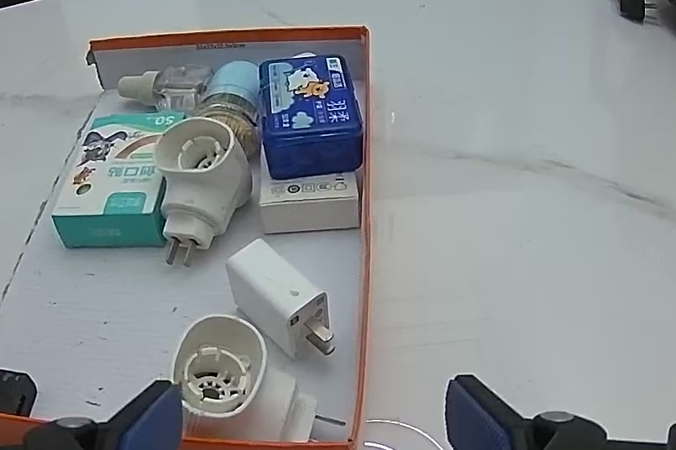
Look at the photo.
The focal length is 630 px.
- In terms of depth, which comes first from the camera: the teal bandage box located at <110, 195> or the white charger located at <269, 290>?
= white charger
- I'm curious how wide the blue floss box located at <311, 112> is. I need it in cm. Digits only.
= 5.9
